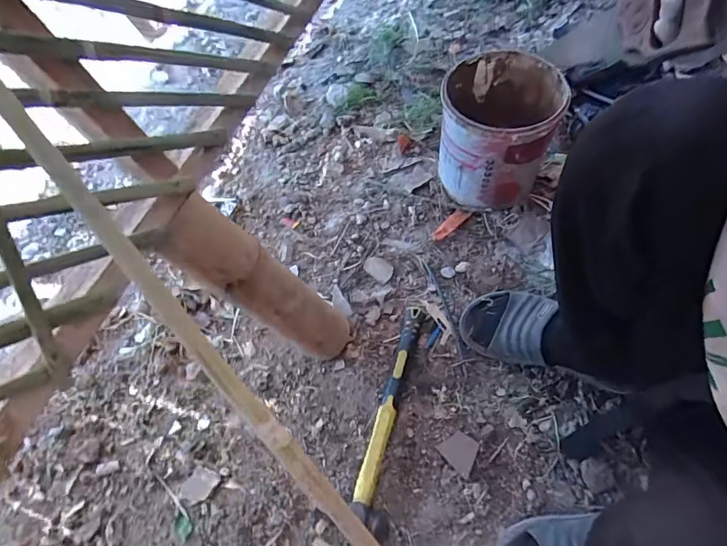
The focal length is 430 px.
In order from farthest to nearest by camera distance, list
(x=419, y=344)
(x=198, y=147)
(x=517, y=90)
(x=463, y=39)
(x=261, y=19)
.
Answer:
(x=463, y=39) → (x=517, y=90) → (x=419, y=344) → (x=261, y=19) → (x=198, y=147)

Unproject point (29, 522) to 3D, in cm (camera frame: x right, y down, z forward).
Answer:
(-45.3, 33.7, 58.6)

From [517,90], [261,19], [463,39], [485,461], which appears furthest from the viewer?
[463,39]

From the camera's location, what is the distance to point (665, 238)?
12.14 inches

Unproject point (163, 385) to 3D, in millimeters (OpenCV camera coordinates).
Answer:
(-311, 175, 674)

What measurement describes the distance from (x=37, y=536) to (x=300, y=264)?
0.521 m

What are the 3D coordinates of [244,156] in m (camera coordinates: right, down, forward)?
(-0.243, -0.238, 0.885)

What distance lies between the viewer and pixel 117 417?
2.150ft

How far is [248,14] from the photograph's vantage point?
50.4cm

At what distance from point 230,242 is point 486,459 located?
44.3 centimetres

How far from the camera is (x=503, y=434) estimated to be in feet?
1.977

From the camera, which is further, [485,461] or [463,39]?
[463,39]

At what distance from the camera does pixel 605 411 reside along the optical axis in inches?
23.77

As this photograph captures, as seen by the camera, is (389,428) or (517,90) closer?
(389,428)

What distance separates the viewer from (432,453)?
605 mm

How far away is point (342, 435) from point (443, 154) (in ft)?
1.610

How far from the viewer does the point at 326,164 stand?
2.811 ft

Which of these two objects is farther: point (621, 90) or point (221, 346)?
point (621, 90)

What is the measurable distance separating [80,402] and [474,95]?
811 mm

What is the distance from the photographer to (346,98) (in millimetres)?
915

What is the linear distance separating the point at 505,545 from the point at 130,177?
59.8 cm

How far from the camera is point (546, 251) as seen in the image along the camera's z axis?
2.378ft

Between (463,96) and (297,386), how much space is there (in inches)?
21.97
